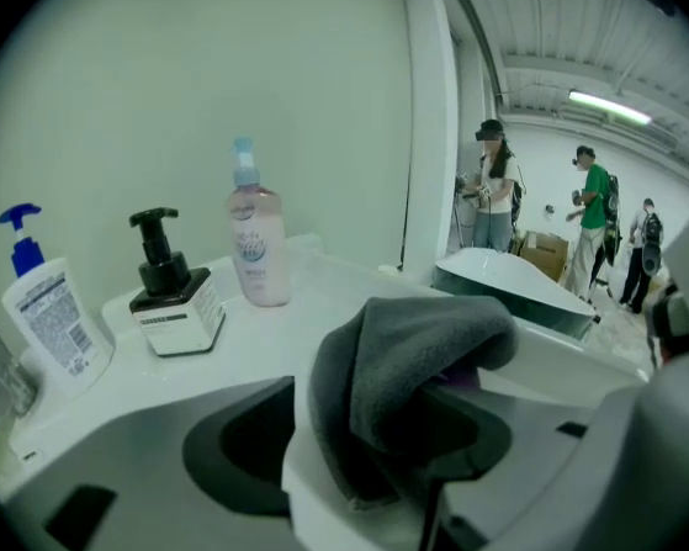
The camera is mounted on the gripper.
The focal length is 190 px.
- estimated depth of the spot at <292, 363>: 15.3 cm
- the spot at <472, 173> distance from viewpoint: 139.7 cm
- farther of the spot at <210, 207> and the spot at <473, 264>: The spot at <473, 264>
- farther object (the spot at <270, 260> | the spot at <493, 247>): The spot at <493, 247>
